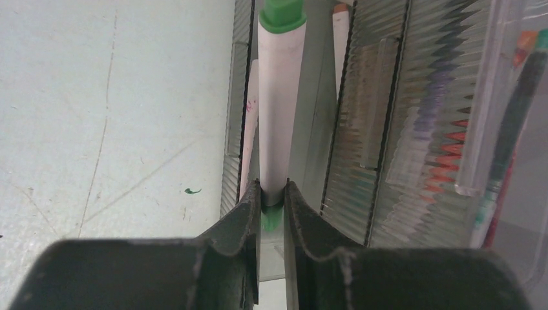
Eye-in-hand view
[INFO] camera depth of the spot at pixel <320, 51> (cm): 23.8
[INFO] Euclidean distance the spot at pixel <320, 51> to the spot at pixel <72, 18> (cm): 18.0
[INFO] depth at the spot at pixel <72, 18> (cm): 17.9
